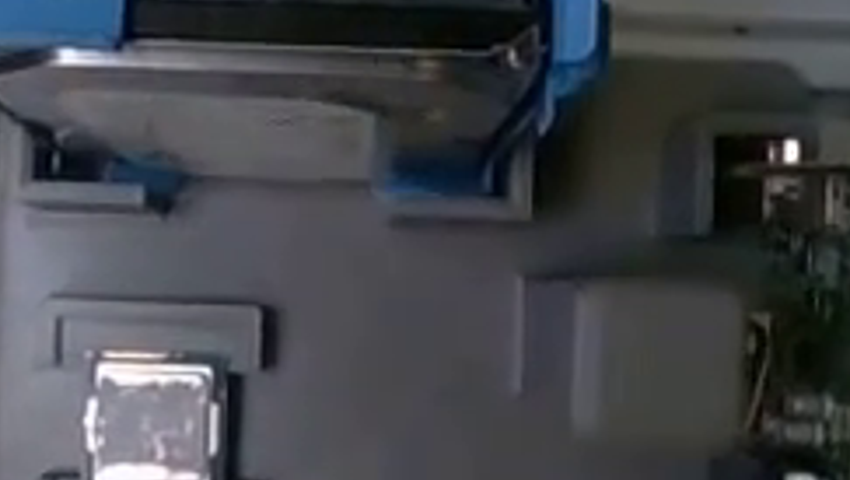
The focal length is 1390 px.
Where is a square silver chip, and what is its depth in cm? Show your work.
Location: (155, 422)
Endpoints: (85, 423), (222, 423)
Span in pixels = 222 - 85 = 137 px
True span: about 3.5 cm
Distance = focal length * true span / span in pixels = 1390 * 3.5 / 137 = 35.5 cm
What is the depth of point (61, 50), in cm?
22.0
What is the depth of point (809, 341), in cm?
31.0
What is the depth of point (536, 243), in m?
0.369
